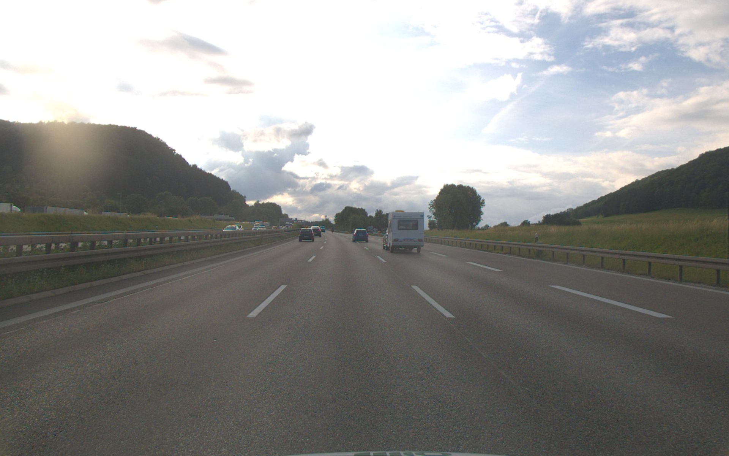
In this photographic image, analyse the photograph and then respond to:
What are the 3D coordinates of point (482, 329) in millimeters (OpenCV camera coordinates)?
(1698, 1519, 9297)

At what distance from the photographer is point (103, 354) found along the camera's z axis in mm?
7263

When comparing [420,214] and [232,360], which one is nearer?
[232,360]

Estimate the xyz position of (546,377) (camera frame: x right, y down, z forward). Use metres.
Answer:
(1.82, 1.50, 6.33)

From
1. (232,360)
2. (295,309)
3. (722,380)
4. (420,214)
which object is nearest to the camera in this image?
(722,380)

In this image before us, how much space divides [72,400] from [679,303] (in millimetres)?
11766

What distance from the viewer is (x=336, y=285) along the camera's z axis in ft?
53.1

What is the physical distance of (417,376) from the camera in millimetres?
6336

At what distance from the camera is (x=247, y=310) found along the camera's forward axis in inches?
449

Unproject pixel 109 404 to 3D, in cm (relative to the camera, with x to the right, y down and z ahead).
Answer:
(-224, 147, 527)

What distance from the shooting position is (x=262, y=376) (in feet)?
20.6

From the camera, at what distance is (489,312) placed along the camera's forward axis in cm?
1118

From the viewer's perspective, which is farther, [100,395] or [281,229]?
[281,229]

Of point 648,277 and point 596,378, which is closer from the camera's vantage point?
point 596,378

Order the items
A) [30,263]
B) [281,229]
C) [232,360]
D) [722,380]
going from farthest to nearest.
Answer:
[281,229]
[30,263]
[232,360]
[722,380]

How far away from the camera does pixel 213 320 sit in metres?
10.1

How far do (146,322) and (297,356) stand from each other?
367cm

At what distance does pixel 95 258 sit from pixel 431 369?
12963mm

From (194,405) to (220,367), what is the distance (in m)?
1.44

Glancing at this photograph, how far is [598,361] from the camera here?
717 centimetres

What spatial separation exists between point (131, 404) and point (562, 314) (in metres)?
7.97

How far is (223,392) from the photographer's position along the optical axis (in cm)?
571

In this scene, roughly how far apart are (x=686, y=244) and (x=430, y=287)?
67.8ft
